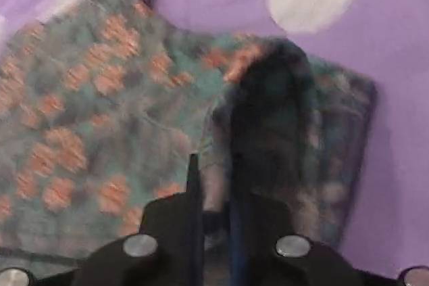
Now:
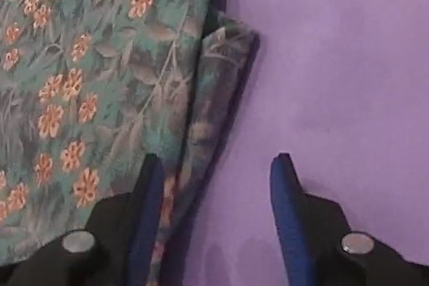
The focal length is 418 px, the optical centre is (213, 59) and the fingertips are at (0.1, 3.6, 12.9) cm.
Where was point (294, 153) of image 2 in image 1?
out of view
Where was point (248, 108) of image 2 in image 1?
[377, 162]
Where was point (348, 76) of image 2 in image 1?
out of view
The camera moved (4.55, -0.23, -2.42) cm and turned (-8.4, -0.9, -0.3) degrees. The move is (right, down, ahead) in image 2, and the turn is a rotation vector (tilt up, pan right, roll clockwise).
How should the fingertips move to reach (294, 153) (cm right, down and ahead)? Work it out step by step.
Match in image 1: out of view, so can't triangulate
Depth by eye ≈ 13.7 cm
Right of the camera = (x − centre x) × depth / focal length = (294 − 213) × 13.7 / 418 = 2.7 cm
Down from the camera = (y − centre y) × depth / focal length = (153 − 59) × 13.7 / 418 = 3.1 cm
Offset = (right, down, depth) − fingertips = (2.7, 3.1, 13.7) − (0.1, 3.6, 12.9) = (2.6, -0.5, 0.8) cm
Would the fingertips close on that exact spot? maybe
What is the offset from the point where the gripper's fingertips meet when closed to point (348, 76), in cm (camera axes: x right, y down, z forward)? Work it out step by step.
Match in image 1: out of view, so can't triangulate
Depth by eye ≈ 14.0 cm
Right of the camera ≈ 4.7 cm
Down from the camera ≈ 0.6 cm
Offset = (right, down, depth) − fingertips = (4.7, 0.6, 14.0) − (0.1, 3.6, 12.9) = (4.6, -3.0, 1.1) cm
Would the fingertips close on that exact spot? no
